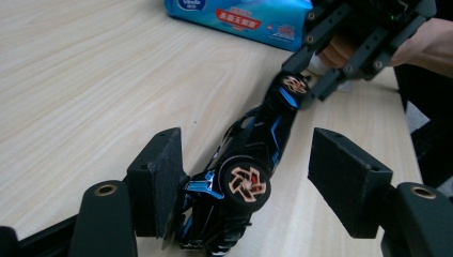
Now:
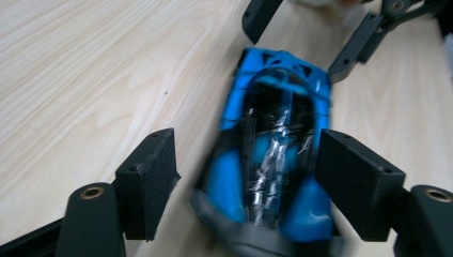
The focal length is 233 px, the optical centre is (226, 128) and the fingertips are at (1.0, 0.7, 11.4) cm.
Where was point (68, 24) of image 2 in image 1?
[111, 50]
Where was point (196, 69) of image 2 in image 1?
[219, 105]
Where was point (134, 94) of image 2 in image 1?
[169, 119]
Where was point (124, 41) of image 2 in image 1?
[159, 72]
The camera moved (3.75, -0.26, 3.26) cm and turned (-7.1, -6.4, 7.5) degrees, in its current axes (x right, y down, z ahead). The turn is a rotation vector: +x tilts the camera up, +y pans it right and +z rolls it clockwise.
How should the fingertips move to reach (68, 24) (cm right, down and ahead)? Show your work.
In image 1: (111, 50)
Lens distortion: small
Corrected for the turn = (111, 50) rotated by (7.1, 6.4, -7.5) degrees = (127, 36)
Shift in x = 127 − 68 = 59 px
Pixels from centre = 127 − 226 = -99 px
Depth = (focal length × move right − pixels from centre × move ahead) / shift = (233 × 3.75 − (-99) × 3.26) / 59 = (873.75 − (-322.74)) / 59 = 1196.49 / 59 = 20.3 cm
Right of the camera ≈ -13.9 cm
Down from the camera ≈ -9.2 cm
Offset = (right, down, depth) − fingertips = (-13.9, -9.2, 20.3) − (1.0, 0.7, 11.4) = (-14.9, -9.9, 8.9) cm
Between the fingers? no
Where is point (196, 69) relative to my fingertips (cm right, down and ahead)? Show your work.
In image 1: (219, 105)
Lens distortion: small
Corrected for the turn = (219, 105) rotated by (7.1, 6.4, -7.5) degrees = (240, 75)
Shift in x = 240 − 196 = 44 px
Pixels from centre = 240 − 226 = 14 px
Depth = (focal length × move right − pixels from centre × move ahead) / shift = (233 × 3.75 − 14 × 3.26) / 44 = (873.75 − 45.64) / 44 = 828.11 / 44 = 18.8 cm
Right of the camera = (x − centre x) × depth / focal length = (196 − 226) × 18.8 / 233 = -2.4 cm
Down from the camera = (y − centre y) × depth / focal length = (69 − 128) × 18.8 / 233 = -4.8 cm
Offset = (right, down, depth) − fingertips = (-2.4, -4.8, 18.8) − (1.0, 0.7, 11.4) = (-3.4, -5.5, 7.4) cm
Between the fingers? no
